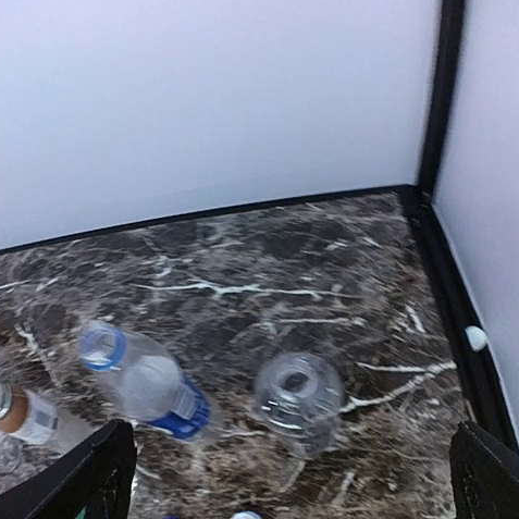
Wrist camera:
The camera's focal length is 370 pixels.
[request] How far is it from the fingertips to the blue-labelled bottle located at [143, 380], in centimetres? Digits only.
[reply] 18.1
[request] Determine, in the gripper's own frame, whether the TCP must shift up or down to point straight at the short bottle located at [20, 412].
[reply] down
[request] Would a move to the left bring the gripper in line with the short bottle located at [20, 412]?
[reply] yes
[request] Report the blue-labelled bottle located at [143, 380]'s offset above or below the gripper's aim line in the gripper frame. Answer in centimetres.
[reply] 9.2 down
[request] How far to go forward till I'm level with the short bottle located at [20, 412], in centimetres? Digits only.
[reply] 11.6
